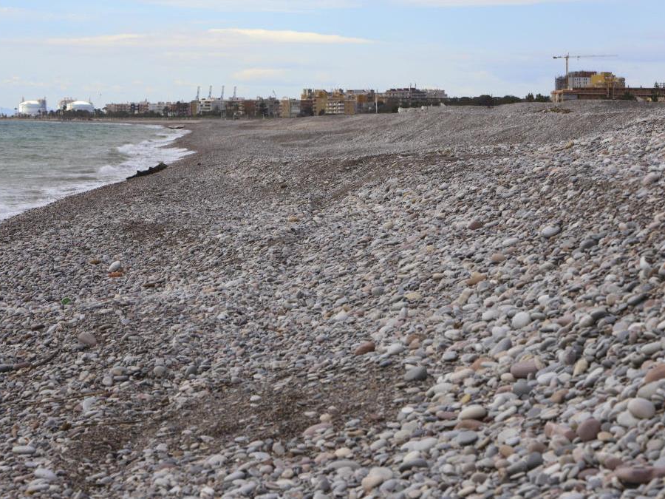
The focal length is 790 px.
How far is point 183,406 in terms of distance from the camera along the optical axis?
264 inches

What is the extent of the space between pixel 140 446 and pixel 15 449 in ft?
3.26

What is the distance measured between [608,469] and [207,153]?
37.7 m

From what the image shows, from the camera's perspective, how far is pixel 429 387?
20.3 feet

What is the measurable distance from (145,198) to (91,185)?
29.7 ft

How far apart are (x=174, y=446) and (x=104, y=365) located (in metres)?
2.02

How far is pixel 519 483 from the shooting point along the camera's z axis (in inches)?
179

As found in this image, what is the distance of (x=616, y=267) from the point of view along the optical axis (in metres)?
7.03

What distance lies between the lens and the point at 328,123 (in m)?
68.6

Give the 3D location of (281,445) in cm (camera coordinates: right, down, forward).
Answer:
(-37, 142, 573)

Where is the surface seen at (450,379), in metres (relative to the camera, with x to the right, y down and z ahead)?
(0.91, 1.00, 6.15)

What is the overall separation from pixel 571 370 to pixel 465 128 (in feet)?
98.8

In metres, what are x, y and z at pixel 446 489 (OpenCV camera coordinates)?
(0.67, 1.41, 4.68)

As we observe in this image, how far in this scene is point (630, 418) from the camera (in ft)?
15.6

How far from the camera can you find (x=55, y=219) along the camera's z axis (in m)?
17.4

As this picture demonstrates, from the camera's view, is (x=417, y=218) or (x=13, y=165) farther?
(x=13, y=165)

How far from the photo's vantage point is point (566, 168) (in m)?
10.5

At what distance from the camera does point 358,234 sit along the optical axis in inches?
442

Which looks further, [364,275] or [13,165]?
[13,165]

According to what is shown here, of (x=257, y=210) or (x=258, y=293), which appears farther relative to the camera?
(x=257, y=210)

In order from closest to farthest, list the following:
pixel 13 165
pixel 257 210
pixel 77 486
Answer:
1. pixel 77 486
2. pixel 257 210
3. pixel 13 165

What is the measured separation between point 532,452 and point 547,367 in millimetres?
1173

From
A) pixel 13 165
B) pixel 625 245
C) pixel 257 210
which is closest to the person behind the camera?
pixel 625 245
